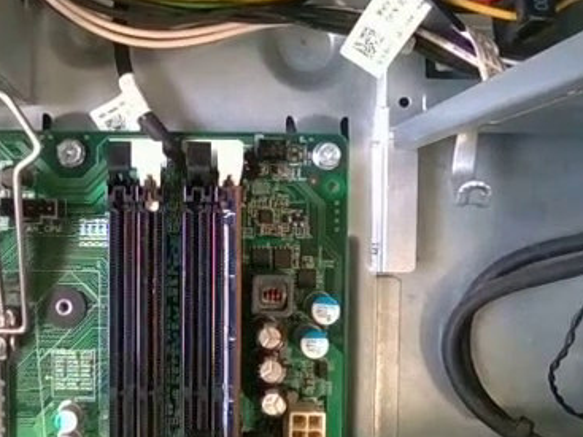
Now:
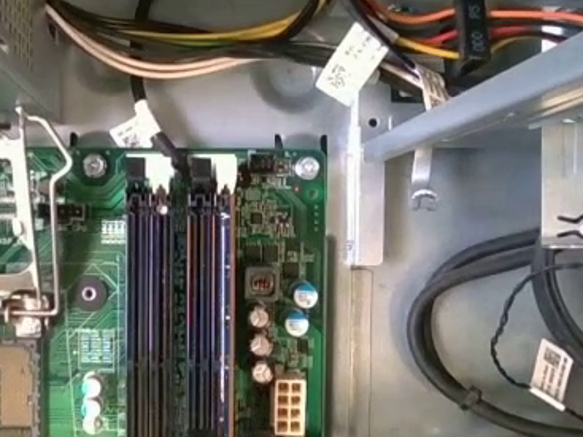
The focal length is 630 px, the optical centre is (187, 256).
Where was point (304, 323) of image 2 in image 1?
[323, 342]
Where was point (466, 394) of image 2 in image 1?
[514, 426]
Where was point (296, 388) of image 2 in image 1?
[314, 422]
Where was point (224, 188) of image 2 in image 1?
[227, 179]
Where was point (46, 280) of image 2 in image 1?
[12, 291]
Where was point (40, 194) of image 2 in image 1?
[4, 187]
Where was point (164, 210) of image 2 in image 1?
[154, 206]
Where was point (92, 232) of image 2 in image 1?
[68, 233]
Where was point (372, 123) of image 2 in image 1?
[403, 102]
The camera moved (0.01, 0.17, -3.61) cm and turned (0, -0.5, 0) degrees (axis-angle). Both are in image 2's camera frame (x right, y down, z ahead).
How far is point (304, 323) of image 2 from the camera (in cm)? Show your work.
In image 1: (323, 342)
Lens distortion: small
Without the rotation = (323, 342) rotated by (0, 0.5, 0) degrees = (329, 342)
Disparity in x = 329 - 304 = 25 px
Pixels from centre = 329 - 187 = 142 px
Depth = (focal length * move right - pixels from centre * move ahead) / disparity = (630 * 0.01 - 142 * (-3.61)) / 25 = (6.3 - (-512.62)) / 25 = 518.92 / 25 = 20.8 cm
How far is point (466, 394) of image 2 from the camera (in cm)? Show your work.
In image 1: (514, 426)
Lens distortion: small
Without the rotation = (514, 426) rotated by (0, 0.5, 0) degrees = (521, 427)
Disparity in x = 521 - 466 = 55 px
Pixels from centre = 521 - 187 = 334 px
Depth = (focal length * move right - pixels from centre * move ahead) / disparity = (630 * 0.01 - 334 * (-3.61)) / 55 = (6.3 - (-1205.74)) / 55 = 1212.04 / 55 = 22.0 cm
